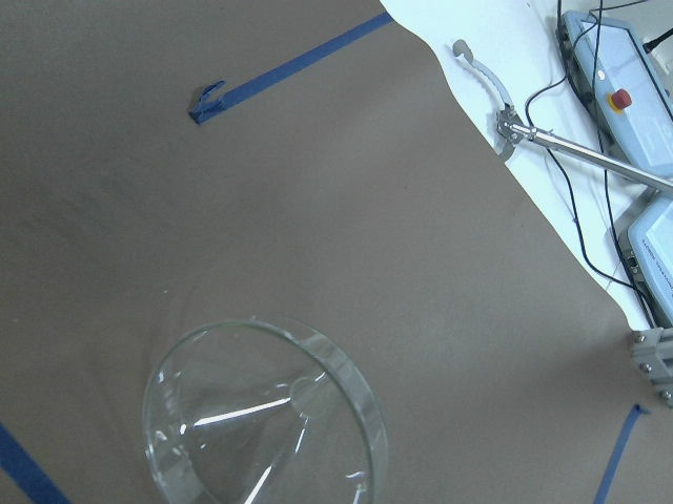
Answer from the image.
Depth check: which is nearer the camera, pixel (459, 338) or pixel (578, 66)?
pixel (459, 338)
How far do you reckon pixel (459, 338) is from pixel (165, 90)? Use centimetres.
25.4cm
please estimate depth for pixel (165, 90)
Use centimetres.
29.7cm
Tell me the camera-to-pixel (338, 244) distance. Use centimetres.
32.3cm
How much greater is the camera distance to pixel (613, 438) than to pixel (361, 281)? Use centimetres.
7.1cm
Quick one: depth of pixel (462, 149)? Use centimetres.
41.2cm
